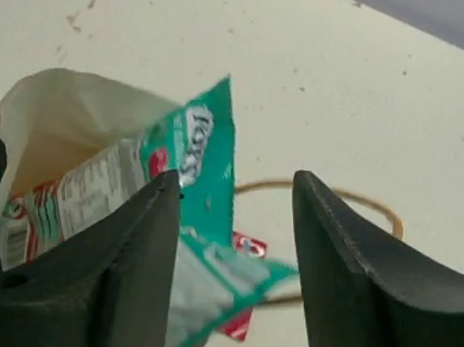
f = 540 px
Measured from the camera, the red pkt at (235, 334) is 44.1 cm away.
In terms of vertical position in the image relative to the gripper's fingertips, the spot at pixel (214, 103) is further up.
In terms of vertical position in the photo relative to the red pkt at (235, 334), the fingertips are further up.
